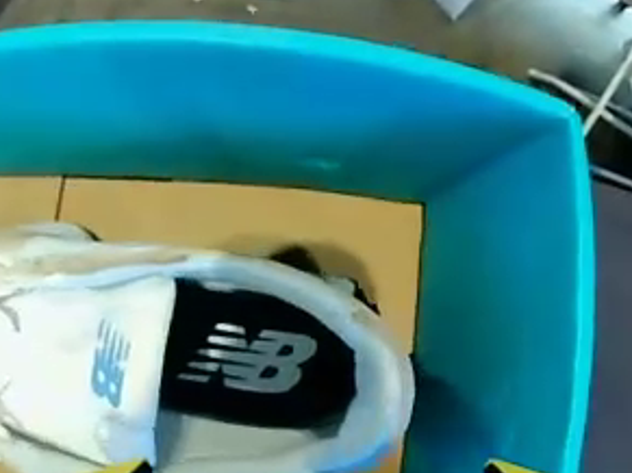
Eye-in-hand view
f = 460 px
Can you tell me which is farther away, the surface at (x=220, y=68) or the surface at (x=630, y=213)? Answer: the surface at (x=630, y=213)
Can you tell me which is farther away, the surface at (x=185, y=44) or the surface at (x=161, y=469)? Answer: the surface at (x=161, y=469)
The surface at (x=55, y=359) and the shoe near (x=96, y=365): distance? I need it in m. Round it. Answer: 0.02m
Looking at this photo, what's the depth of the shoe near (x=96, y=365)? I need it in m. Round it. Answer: 0.13m
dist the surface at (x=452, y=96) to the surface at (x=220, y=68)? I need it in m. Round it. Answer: 0.07m
